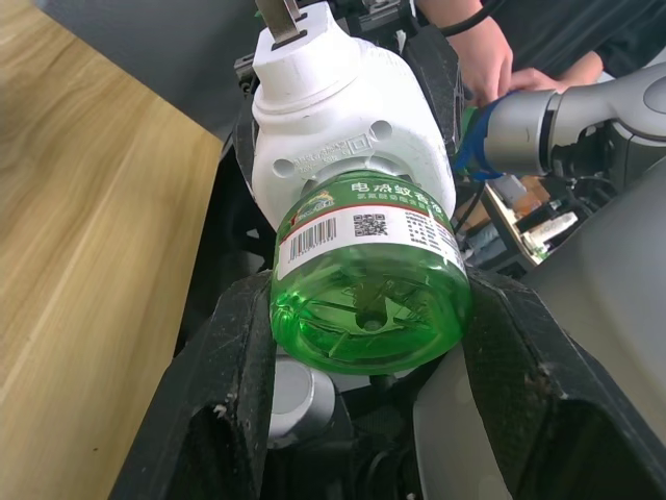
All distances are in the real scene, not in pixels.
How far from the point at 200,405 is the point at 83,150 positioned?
418mm

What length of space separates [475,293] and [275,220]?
0.06 meters

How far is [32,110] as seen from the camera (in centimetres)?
37.9

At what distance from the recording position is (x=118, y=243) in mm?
366

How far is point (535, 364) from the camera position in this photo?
0.06 meters

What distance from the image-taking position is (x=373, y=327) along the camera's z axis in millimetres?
88

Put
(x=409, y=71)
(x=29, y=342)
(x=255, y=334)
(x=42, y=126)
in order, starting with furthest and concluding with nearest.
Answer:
(x=42, y=126) → (x=29, y=342) → (x=409, y=71) → (x=255, y=334)

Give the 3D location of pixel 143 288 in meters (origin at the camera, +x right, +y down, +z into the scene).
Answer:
(-0.161, 0.039, 0.359)

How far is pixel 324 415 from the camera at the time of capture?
1.232 feet

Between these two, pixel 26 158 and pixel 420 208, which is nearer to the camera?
pixel 420 208

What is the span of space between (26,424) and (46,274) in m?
0.11

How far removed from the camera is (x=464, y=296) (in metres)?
0.08

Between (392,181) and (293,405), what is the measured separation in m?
0.33

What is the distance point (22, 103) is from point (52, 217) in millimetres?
125

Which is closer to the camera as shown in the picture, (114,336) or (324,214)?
(324,214)

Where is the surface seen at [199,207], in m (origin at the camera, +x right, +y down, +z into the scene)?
(-0.148, -0.041, 0.477)

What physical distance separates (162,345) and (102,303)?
5.8 centimetres

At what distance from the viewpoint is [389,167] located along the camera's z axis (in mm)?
104

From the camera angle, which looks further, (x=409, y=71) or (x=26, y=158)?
(x=26, y=158)

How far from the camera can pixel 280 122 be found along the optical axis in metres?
0.10

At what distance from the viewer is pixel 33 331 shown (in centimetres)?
27.8

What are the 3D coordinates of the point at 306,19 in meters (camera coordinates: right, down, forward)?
(-0.005, -0.053, 0.099)

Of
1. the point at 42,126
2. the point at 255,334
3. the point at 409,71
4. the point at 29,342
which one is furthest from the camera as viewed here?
the point at 42,126
